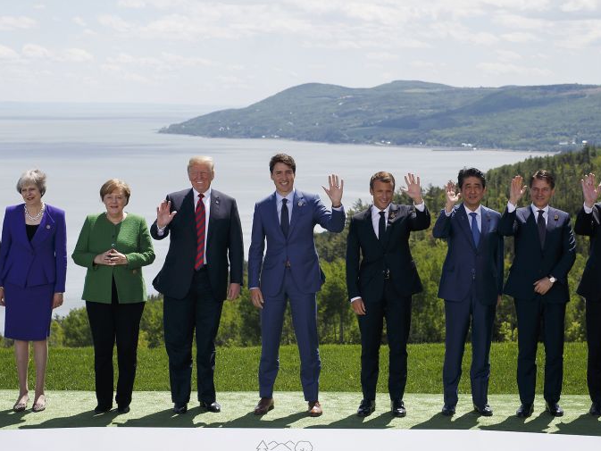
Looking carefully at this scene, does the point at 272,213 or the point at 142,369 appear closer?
the point at 272,213

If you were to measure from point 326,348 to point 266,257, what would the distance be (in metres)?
9.56

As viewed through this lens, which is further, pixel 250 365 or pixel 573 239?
pixel 250 365

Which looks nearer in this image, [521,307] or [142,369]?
[521,307]

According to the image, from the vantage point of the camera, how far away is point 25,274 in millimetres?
8792

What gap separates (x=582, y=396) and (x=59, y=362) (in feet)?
25.4

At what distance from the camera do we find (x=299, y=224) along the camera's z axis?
8.59 meters

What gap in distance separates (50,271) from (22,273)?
0.25m

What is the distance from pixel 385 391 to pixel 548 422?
3.84 meters

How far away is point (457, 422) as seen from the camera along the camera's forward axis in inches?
337

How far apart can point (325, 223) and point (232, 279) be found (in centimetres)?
101

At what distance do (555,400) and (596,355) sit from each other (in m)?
0.56

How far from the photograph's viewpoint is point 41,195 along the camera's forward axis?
28.5 feet

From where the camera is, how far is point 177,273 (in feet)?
28.5

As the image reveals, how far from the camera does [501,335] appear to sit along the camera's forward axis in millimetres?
75902

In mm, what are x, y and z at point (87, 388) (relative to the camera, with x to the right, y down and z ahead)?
(-2438, 1867, 11171)

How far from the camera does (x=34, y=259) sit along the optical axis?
8776mm

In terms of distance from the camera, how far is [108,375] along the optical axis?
29.2 feet

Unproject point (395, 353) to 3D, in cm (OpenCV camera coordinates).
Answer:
(84, 114, 877)

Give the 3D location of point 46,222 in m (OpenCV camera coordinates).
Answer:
(-2.29, -0.02, 8.80)

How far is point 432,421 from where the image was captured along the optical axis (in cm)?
858
